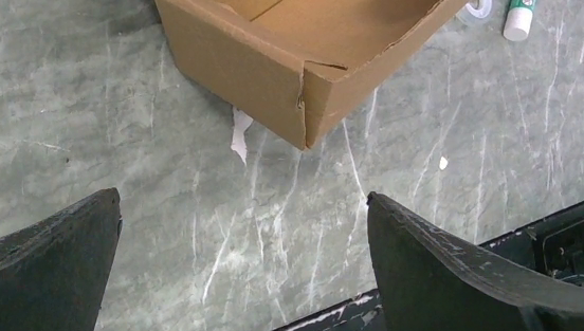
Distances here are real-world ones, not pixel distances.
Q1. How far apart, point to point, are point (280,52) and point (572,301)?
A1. 144 mm

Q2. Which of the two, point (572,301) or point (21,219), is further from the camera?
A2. Point (21,219)

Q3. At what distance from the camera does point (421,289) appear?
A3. 101 mm

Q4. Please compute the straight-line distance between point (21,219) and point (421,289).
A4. 186 mm

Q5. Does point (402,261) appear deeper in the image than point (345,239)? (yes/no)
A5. No

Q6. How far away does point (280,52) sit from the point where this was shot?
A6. 187 mm

